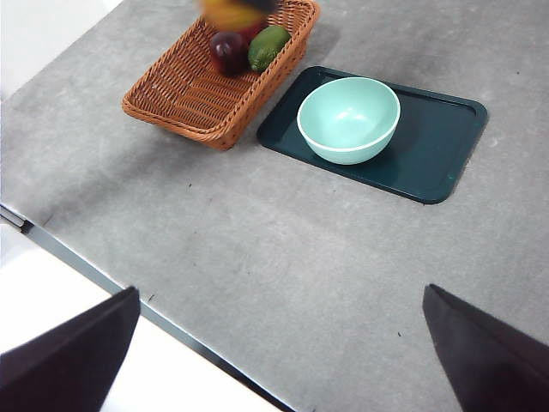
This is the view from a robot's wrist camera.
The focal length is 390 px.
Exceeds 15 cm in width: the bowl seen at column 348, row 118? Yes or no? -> No.
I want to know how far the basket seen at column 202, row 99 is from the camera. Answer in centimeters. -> Approximately 60.1 cm.
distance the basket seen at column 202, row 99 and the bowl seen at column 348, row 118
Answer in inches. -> Best guess: 9.3 in.
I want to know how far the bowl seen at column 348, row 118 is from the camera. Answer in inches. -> I'd estimate 20.0 in.
